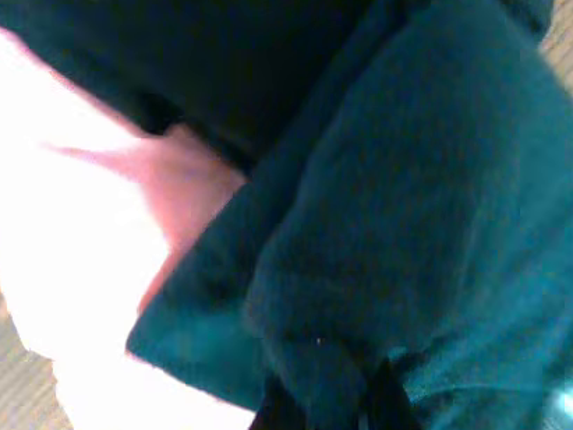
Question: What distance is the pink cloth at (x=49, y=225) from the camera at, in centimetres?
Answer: 14.2

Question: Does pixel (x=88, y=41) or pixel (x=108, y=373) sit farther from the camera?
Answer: pixel (x=108, y=373)

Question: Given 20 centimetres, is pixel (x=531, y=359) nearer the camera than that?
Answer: yes

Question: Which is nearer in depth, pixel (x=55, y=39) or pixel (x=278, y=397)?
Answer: pixel (x=278, y=397)

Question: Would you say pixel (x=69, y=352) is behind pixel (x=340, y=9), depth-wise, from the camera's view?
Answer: yes

